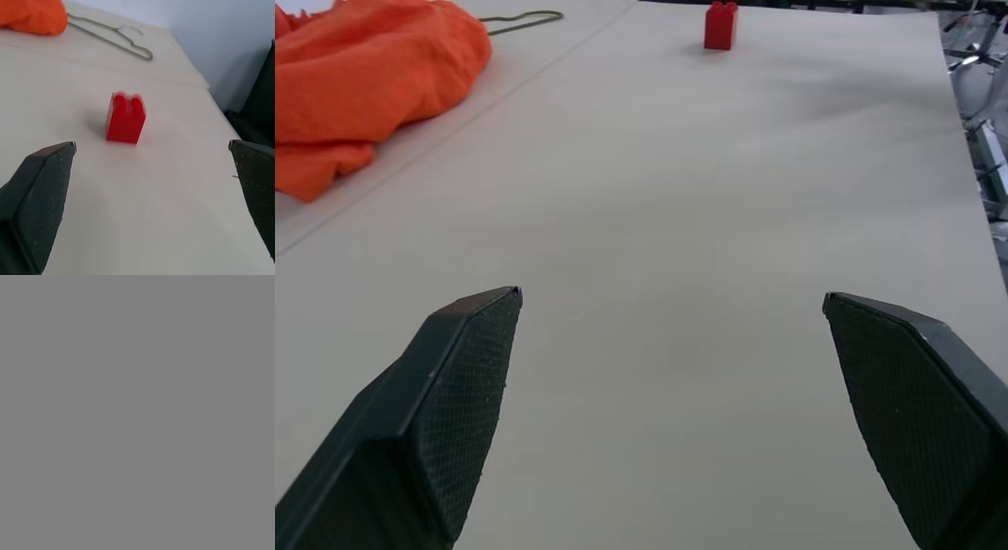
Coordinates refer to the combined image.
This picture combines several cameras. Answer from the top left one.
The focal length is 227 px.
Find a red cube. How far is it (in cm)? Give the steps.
Position in the image: (125, 117)
Edge pixels: (122, 142), (129, 96)
Size in the image = √((129 − 122)² + (142 − 96)²) = 47 px
Physical size ≈ 4.8 cm
Distance from the camera = focal length × physical size / size in the image = 227 × 4.8 / 47 = 23.2 cm
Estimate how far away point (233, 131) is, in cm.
33.4
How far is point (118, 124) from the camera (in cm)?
22.6
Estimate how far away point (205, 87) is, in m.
0.45
